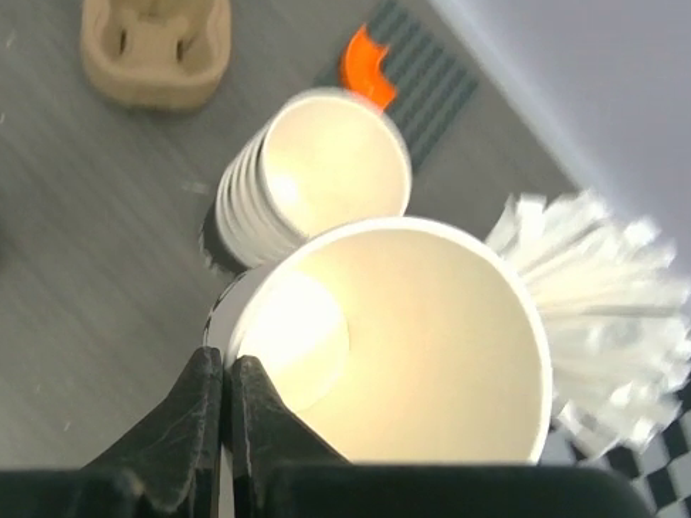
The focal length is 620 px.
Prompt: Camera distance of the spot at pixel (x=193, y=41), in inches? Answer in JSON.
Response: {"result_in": 18.3}

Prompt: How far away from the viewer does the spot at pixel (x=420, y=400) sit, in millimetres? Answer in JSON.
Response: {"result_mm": 188}

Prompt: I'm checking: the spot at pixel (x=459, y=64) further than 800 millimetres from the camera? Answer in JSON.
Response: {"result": false}

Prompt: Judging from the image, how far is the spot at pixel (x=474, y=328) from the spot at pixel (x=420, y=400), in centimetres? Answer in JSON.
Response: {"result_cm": 3.1}

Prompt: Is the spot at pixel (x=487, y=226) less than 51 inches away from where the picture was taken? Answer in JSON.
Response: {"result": true}

